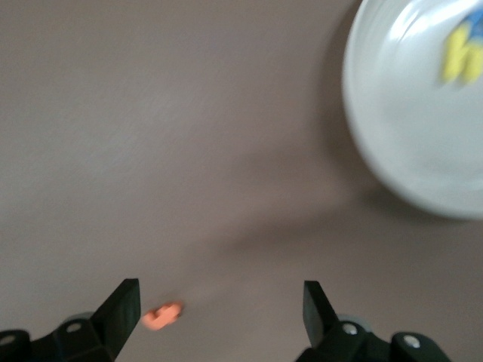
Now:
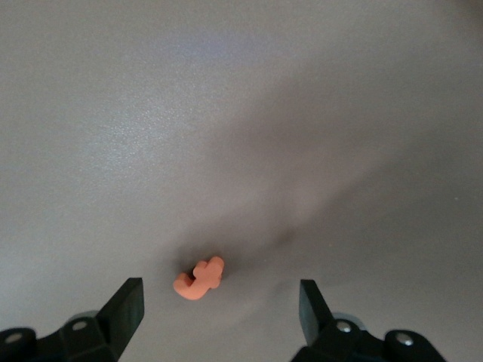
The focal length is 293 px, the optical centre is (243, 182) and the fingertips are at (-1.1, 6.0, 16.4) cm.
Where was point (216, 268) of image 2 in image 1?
[174, 311]
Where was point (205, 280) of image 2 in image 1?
[165, 317]
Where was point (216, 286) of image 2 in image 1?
[172, 322]
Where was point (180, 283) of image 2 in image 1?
[147, 318]
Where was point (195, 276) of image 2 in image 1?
[158, 314]
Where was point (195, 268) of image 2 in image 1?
[158, 310]
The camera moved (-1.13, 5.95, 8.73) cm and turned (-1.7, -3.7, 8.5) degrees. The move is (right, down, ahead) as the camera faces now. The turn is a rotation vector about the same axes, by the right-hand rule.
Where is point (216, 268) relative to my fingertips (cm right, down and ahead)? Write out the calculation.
Match in image 1: (174, 311)
Lens distortion: small
With the camera's turn undone = (174, 311) rotated by (1.7, 3.7, -8.5) degrees = (213, 307)
Disparity in y = 307 - 268 = 39 px
Pixels from centre = 307 - 182 = 125 px
Depth = (focal length · move down - pixels from centre · move ahead) / disparity = (293 · 5.95 - 125 · 8.73) / 39 = (1743.35 - 1091.25) / 39 = 652.1 / 39 = 16.7 cm
Right of the camera = (x - centre x) · depth / focal length = (216 - 243) · 16.7 / 293 = -1.5 cm
Down from the camera = (y - centre y) · depth / focal length = (268 - 182) · 16.7 / 293 = 4.9 cm
Offset = (right, down, depth) - fingertips = (-1.5, 4.9, 16.7) - (-1.1, 6.0, 16.4) = (-0.4, -1.1, 0.3) cm
Between the fingers? maybe
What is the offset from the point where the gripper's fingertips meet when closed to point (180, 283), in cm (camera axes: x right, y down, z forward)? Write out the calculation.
Match in image 1: (147, 318)
Lens distortion: small
With the camera's turn undone = (147, 318) rotated by (1.7, 3.7, -8.5) degrees = (188, 316)
Disparity in y = 316 - 283 = 33 px
Pixels from centre = 316 - 182 = 134 px
Depth = (focal length · move down - pixels from centre · move ahead) / disparity = (293 · 5.95 - 134 · 8.73) / 33 = (1743.35 - 1169.82) / 33 = 573.53 / 33 = 17.4 cm
Right of the camera = (x - centre x) · depth / focal length = (180 - 243) · 17.4 / 293 = -3.7 cm
Down from the camera = (y - centre y) · depth / focal length = (283 - 182) · 17.4 / 293 = 6.0 cm
Offset = (right, down, depth) - fingertips = (-3.7, 6.0, 17.4) - (-1.1, 6.0, 16.4) = (-2.6, 0.0, 1.0) cm
Between the fingers? maybe
